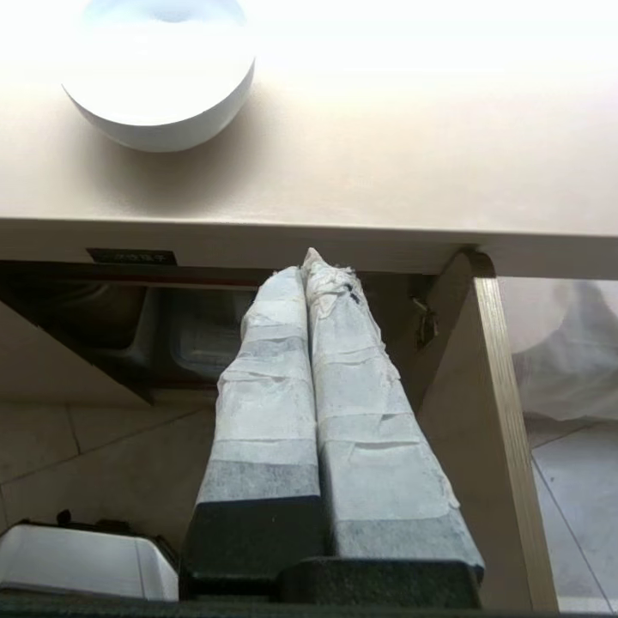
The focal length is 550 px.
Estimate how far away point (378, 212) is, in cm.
33.2
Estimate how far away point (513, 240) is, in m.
0.336
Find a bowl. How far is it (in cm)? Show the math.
Pixel: (156, 87)
Edges: (69, 75), (252, 75)
Apparent size = 252 - 69 = 183 px
Actual size: about 10.4 cm
Distance = focal length * actual size / apparent size = 550 * 10.4 / 183 = 31.3 cm
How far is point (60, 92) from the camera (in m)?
0.363
